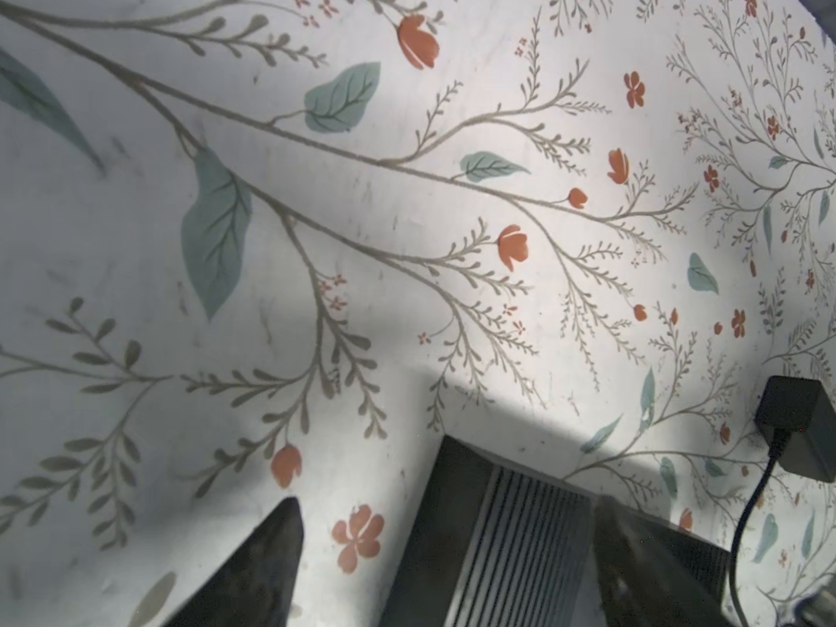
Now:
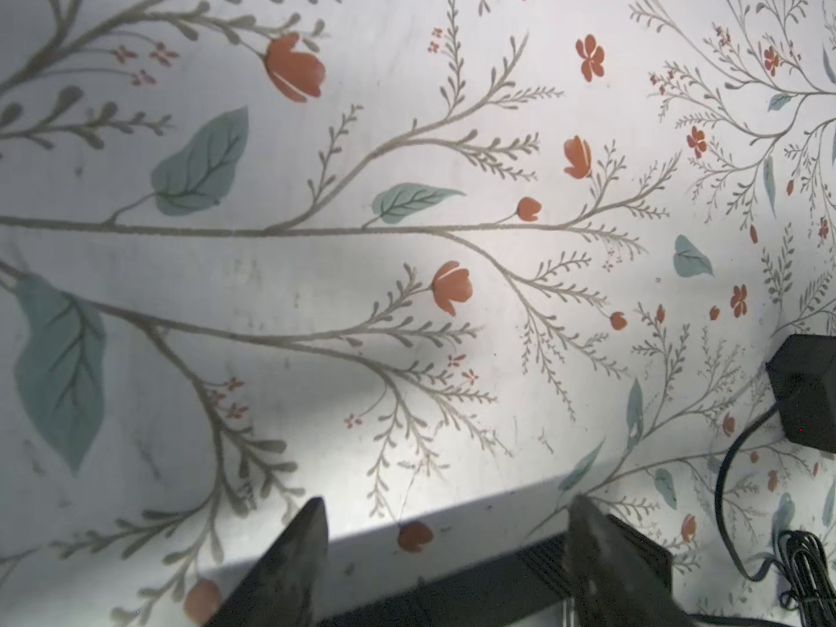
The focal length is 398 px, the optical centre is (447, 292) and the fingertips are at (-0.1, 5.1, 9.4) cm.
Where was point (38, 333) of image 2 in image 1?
[204, 197]
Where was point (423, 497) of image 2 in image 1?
[471, 423]
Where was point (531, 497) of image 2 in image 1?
[557, 450]
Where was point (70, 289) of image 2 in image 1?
[233, 169]
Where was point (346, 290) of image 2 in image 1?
[432, 226]
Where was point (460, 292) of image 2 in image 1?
[518, 253]
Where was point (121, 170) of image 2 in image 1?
[285, 86]
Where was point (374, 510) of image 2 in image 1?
[431, 423]
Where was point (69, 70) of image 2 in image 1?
[262, 3]
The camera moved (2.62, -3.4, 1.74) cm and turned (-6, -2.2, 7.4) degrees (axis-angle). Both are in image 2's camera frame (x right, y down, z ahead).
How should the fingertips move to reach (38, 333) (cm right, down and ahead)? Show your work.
Match in image 1: (204, 197)
Lens distortion: small
With the camera's turn undone = (204, 197) rotated by (6, 2.2, -7.4) degrees = (206, 186)
Parallax in x = 206 − 38 = 168 px
Pixels from centre = 206 − 447 = -241 px
Depth = (focal length × move right − pixels from centre × move ahead) / parallax = (398 × 2.62 − (-241) × 1.74) / 168 = (1042.76 − (-419.34)) / 168 = 1462.1 / 168 = 8.7 cm
Right of the camera = (x − centre x) × depth / focal length = (38 − 447) × 8.7 / 398 = -8.9 cm
Down from the camera = (y − centre y) × depth / focal length = (333 − 292) × 8.7 / 398 = 0.9 cm
Offset = (right, down, depth) − fingertips = (-8.9, 0.9, 8.7) − (-0.1, 5.1, 9.4) = (-8.8, -4.2, -0.7) cm
If I closed now, would that point be between the fingertips? no
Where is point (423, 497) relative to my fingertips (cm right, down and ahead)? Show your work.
Match in image 1: (471, 423)
Lens distortion: small
With the camera's turn undone = (471, 423) rotated by (6, 2.2, -7.4) degrees = (499, 374)
Parallax in y = 374 − 497 = -123 px
Pixels from centre = 374 − 292 = 82 px
Depth = (focal length × move down − pixels from centre × move ahead) / parallax = (398 × (-3.4) − 82 × 1.74) / (-123) = (-1353.2 − 142.68) / (-123) = -1495.88 / (-123) = 12.2 cm
Right of the camera ≈ -0.7 cm
Down from the camera ≈ 5.8 cm
Offset = (right, down, depth) − fingertips = (-0.7, 5.8, 12.2) − (-0.1, 5.1, 9.4) = (-0.6, 0.7, 2.8) cm
If I closed now, would that point be between the fingertips? no
